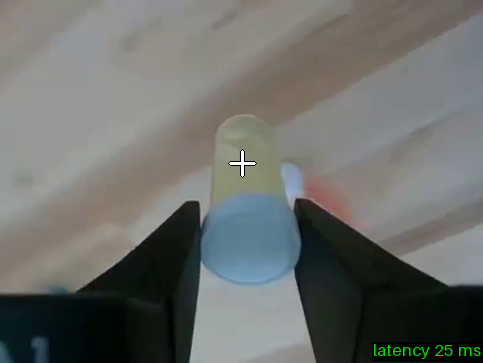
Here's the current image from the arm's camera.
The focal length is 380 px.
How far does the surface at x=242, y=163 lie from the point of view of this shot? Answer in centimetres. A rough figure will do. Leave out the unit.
10
